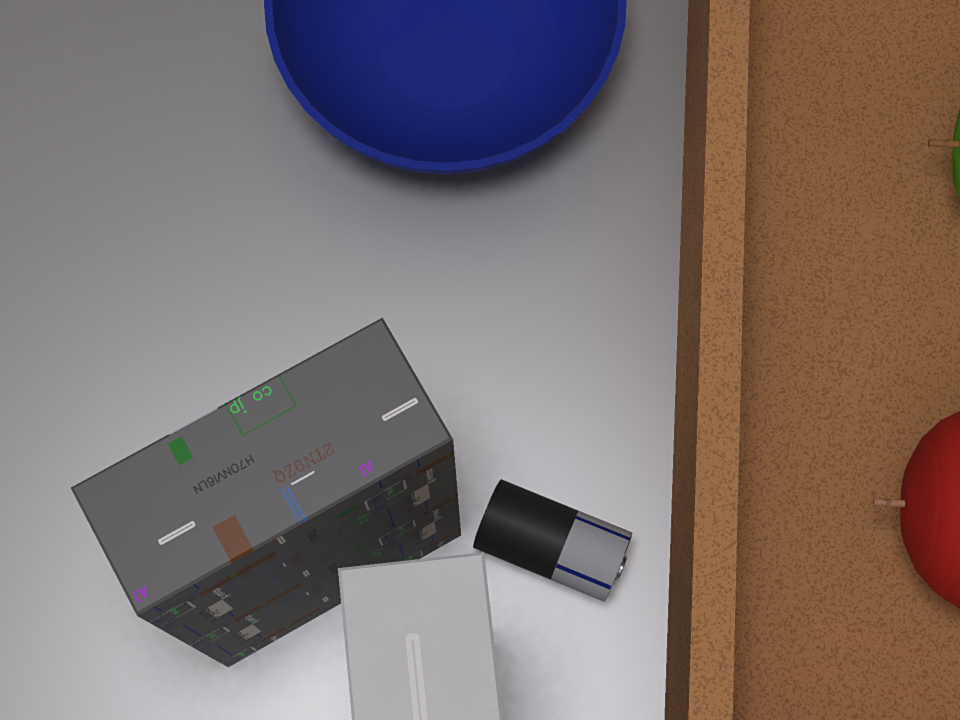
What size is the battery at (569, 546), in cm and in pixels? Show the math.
True size ≈ 5.1 cm
Edges: (484, 512), (622, 568)
Size in the image = √((622 - 484)² + (568 - 512)²) = 149 px
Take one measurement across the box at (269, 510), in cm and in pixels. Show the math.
True size ≈ 9.3 cm
Edges: (124, 590), (440, 418)
Size in the image = √((440 - 124)² + (590 - 418)²) = 360 px
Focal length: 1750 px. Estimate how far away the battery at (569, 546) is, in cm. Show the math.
Distance from the camera = focal length · true size / size in the image = 1750 · 5.1 / 149 = 59.9 cm
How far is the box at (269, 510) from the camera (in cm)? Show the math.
Distance from the camera = focal length · true size / size in the image = 1750 · 9.3 / 360 = 45.2 cm
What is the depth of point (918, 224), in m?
0.648
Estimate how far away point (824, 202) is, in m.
0.651
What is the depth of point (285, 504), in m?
0.457
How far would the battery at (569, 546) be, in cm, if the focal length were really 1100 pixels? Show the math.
Distance from the camera = focal length · true size / size in the image = 1100 · 5.1 / 149 = 37.7 cm
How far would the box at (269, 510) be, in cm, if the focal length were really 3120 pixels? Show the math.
Distance from the camera = focal length · true size / size in the image = 3120 · 9.3 / 360 = 80.6 cm
